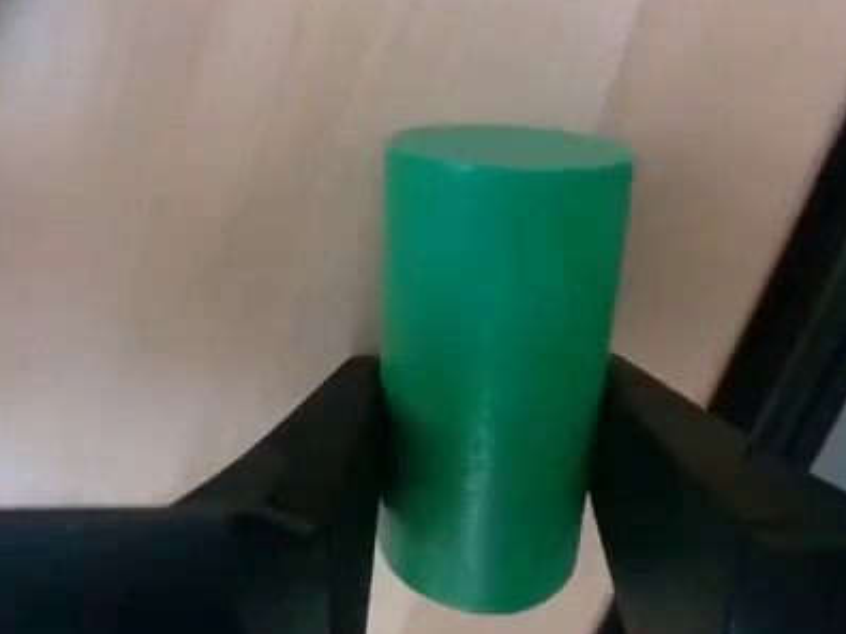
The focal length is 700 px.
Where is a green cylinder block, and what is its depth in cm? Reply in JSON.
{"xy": [508, 195], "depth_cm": 7.4}
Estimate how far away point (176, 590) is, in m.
0.036
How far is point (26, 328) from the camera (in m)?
0.093
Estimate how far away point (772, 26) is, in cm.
10.7
